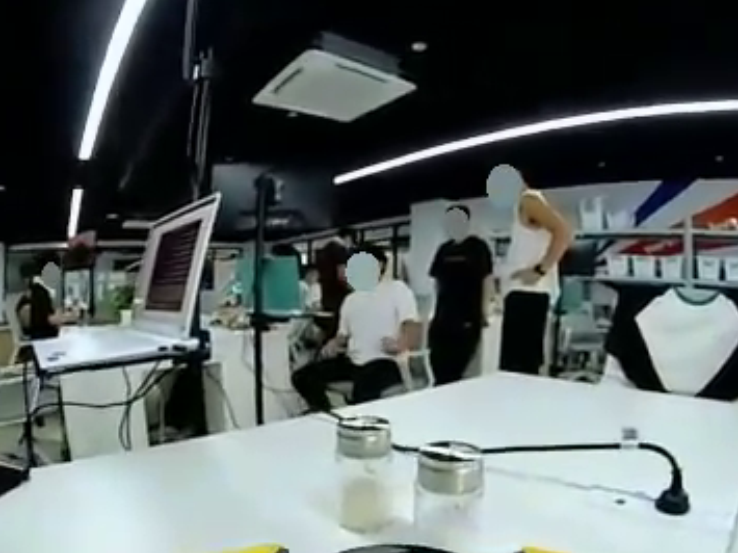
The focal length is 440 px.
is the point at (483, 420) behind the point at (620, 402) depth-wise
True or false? False.
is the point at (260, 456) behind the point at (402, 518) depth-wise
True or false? True.
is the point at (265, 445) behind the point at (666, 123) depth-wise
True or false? False.
